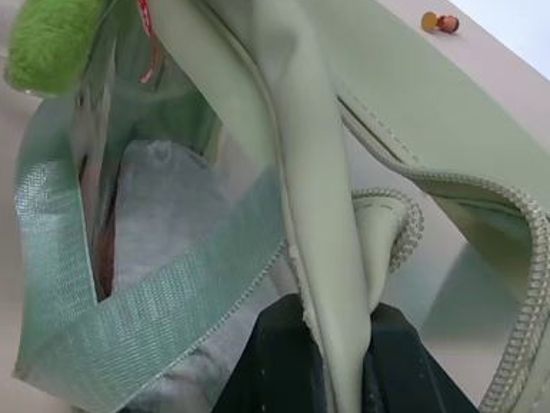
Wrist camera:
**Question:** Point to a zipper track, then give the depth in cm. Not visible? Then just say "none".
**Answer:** (x=540, y=270), 8.3 cm

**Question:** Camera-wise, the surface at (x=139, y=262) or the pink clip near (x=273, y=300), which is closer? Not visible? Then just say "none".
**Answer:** none

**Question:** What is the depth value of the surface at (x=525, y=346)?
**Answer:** 8.0 cm

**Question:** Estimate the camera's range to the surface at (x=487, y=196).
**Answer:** 9.6 cm

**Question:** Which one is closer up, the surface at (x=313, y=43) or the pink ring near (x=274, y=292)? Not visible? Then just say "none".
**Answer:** none

